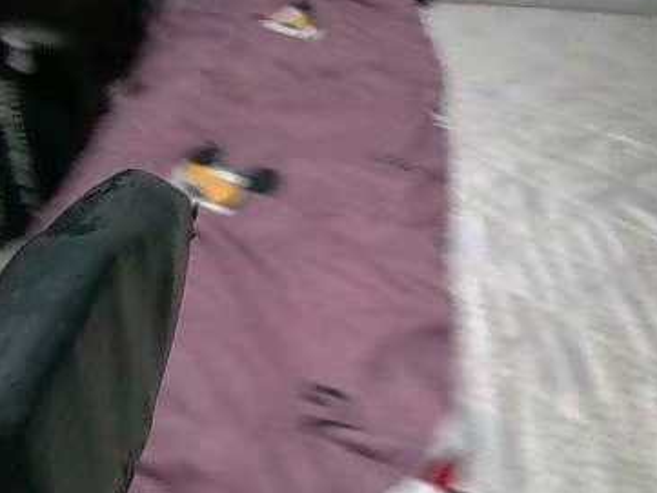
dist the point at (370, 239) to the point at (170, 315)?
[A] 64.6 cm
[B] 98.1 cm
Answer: A
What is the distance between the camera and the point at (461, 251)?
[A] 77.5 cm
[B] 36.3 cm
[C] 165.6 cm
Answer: A
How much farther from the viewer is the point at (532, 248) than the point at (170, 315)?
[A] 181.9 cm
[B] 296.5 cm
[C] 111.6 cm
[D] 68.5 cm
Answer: D
